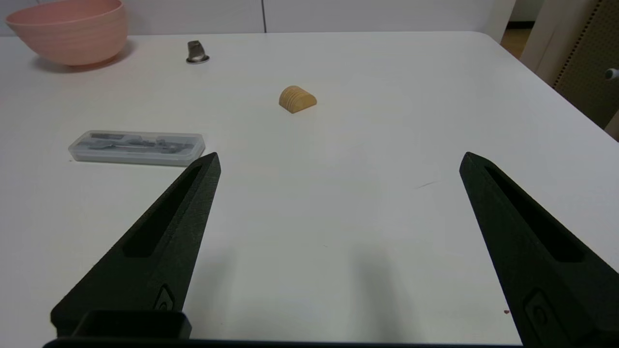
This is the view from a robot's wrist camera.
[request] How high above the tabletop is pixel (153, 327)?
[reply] roughly 13.1 centimeters
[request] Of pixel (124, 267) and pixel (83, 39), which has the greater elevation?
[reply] pixel (124, 267)
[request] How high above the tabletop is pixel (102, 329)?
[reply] roughly 13.1 centimeters
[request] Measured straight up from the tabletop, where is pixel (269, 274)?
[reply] roughly 0.0 centimeters
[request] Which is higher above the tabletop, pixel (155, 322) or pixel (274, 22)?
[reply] pixel (155, 322)
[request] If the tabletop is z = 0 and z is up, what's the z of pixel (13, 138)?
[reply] roughly 0.0 centimeters
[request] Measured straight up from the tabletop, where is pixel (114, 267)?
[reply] roughly 12.8 centimeters
